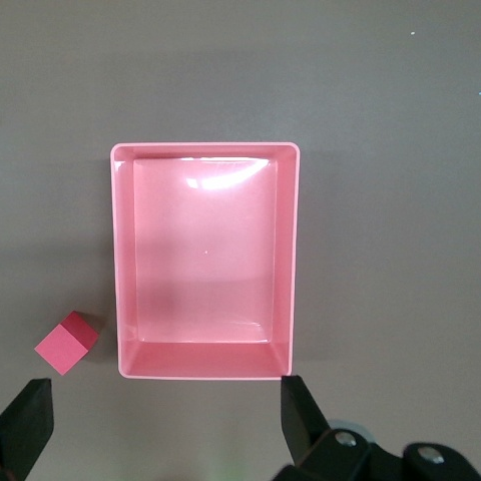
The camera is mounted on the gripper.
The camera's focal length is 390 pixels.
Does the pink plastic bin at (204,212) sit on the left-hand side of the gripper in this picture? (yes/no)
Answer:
no
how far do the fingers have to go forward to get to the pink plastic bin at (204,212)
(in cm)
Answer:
44.3
